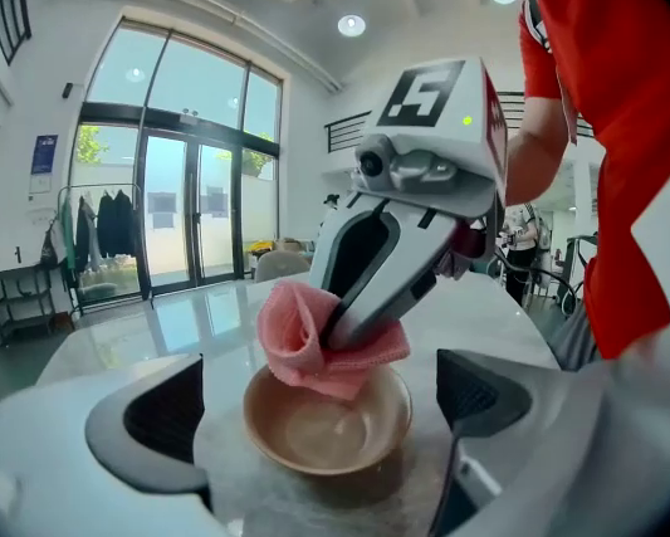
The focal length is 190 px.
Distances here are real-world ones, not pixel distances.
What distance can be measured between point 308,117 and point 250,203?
9.339ft

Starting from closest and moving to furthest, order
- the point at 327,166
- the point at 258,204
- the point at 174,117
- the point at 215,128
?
the point at 174,117
the point at 215,128
the point at 258,204
the point at 327,166

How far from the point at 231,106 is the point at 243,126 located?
48.0 cm

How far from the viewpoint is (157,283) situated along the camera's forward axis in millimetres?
2228

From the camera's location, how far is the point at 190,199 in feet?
8.211

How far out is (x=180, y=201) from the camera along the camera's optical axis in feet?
7.820

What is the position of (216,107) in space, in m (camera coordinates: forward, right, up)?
(2.451, -2.138, 2.968)

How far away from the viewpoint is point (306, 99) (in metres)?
3.884

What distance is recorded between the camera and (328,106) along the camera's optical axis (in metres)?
4.578

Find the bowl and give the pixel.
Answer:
(327,421)

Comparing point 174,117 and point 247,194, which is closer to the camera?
point 174,117

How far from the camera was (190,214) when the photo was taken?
253.8 centimetres

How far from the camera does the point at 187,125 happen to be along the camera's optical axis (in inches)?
83.54

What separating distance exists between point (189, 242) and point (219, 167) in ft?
4.719

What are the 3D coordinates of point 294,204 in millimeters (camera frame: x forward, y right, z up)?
(4207, -931, 1498)

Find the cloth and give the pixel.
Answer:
(301, 338)

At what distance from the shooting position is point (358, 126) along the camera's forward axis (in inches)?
166.22

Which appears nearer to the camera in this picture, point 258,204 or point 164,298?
point 164,298

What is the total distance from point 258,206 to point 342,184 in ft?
10.261
